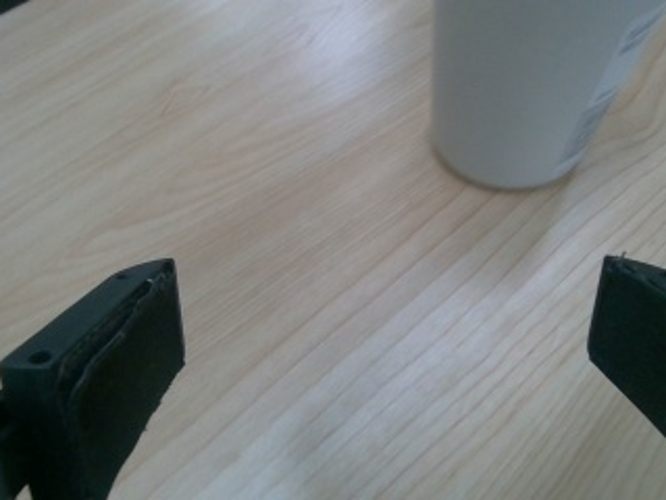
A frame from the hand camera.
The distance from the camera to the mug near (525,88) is 15 cm.
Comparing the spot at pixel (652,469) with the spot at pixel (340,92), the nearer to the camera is the spot at pixel (652,469).
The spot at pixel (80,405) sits 6 cm from the camera.
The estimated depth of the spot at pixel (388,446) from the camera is 16 cm.
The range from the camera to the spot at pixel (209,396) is 17 cm.
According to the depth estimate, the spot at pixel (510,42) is 14 cm from the camera.
